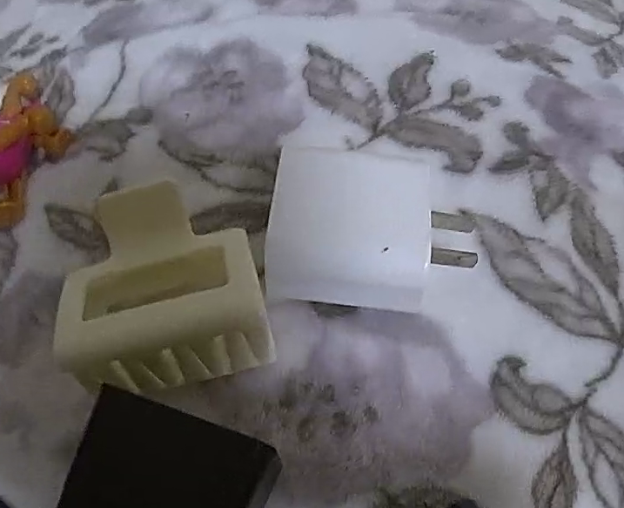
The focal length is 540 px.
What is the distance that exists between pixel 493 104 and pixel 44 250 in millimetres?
172

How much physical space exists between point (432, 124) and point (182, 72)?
0.333ft

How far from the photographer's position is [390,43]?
0.216 metres

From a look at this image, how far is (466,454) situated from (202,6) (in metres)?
0.224

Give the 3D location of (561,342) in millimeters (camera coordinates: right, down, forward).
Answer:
(74, 23, 143)

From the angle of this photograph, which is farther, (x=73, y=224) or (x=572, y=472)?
(x=73, y=224)

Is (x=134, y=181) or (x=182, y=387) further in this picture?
(x=134, y=181)

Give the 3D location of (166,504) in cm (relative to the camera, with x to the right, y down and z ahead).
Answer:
(-2.8, 4.9, 9.5)

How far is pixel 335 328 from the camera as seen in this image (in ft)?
0.479

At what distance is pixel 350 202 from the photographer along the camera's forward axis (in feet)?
0.453

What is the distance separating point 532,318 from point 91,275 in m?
0.124

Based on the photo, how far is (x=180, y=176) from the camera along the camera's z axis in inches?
6.98

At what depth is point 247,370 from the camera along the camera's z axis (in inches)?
5.49

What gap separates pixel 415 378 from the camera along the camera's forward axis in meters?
0.138

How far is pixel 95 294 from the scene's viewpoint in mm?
128

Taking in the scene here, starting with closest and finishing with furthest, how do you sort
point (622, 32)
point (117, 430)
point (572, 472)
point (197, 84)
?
point (117, 430) < point (572, 472) < point (197, 84) < point (622, 32)

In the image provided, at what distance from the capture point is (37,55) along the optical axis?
230mm
